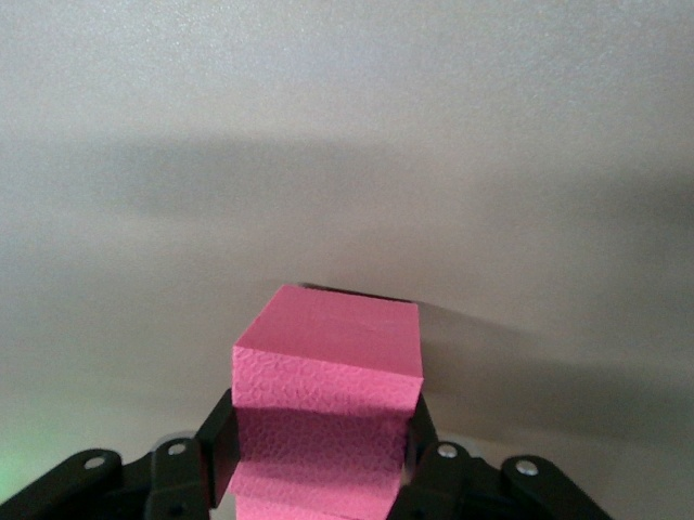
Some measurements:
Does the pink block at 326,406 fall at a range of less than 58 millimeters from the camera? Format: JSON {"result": false}
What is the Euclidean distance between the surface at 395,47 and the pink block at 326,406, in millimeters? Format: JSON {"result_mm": 127}
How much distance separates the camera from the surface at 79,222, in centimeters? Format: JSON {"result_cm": 20.2}
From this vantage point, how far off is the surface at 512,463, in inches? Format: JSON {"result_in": 4.3}
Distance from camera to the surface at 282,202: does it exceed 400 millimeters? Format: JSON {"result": false}
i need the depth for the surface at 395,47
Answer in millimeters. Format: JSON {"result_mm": 149}
